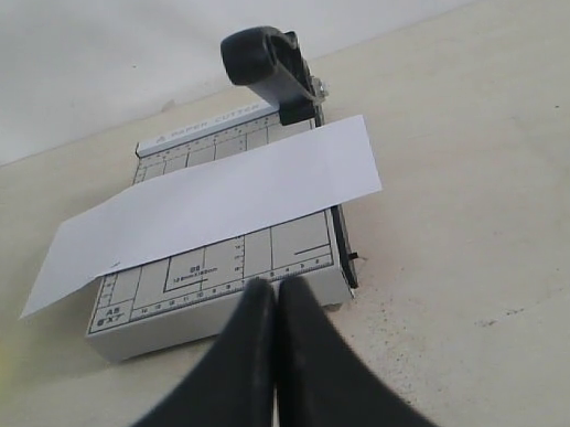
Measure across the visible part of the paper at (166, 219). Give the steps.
Actual size: about 28.0 cm
Opposite edges: (43, 263), (370, 147)
Size in pixels = sqrt((370 - 43)^2 + (263 - 147)^2) = 347 px
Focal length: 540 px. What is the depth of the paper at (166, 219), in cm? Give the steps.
Depth = focal length * actual size / size in pixels = 540 * 28.0 / 347 = 43.6 cm
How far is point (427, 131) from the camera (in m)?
0.46
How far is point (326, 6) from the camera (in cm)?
59.1
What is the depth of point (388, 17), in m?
0.60
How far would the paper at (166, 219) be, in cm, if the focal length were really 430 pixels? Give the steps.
Depth = focal length * actual size / size in pixels = 430 * 28.0 / 347 = 34.7 cm
